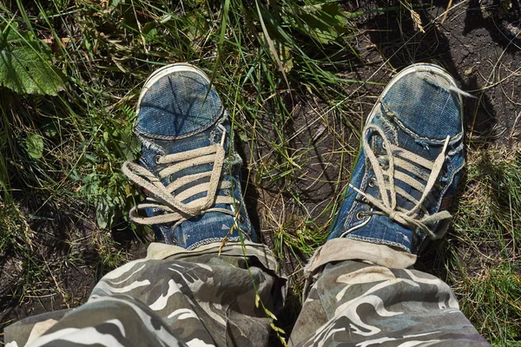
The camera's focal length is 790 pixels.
- camera depth of the muddy pant cuff at 214,250 (millimetres): 821
- camera depth of the worn denim sneaker at 406,162 (millimetres): 872
- camera depth of pixel 13,294 (millimetres): 905
